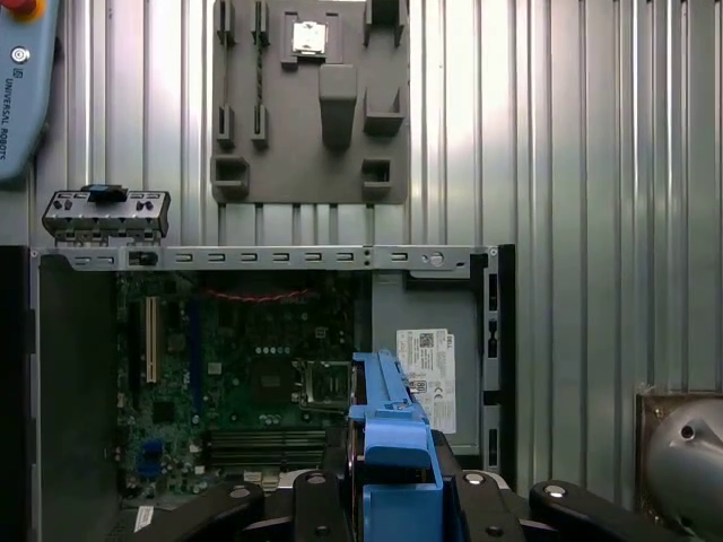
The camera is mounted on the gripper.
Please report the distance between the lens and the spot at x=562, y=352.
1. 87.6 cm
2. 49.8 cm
2

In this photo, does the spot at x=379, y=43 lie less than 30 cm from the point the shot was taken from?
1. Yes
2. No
2

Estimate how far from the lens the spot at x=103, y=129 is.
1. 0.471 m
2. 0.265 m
1

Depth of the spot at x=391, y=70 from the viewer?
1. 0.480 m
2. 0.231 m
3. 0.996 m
1

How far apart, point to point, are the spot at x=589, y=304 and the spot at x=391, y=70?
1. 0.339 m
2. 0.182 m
1

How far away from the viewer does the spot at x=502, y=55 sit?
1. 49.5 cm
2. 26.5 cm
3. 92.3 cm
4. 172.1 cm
1

